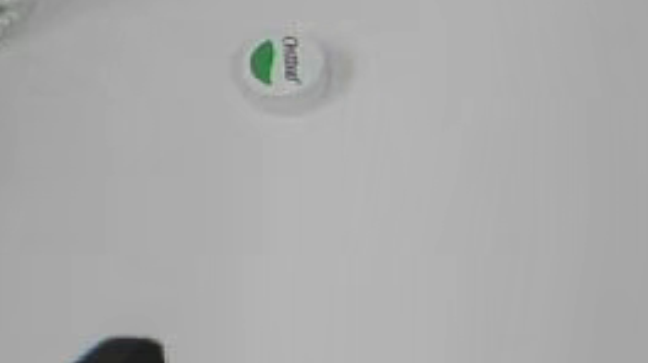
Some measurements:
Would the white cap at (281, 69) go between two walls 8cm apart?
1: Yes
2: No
1: Yes
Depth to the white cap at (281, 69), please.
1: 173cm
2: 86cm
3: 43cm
3: 43cm
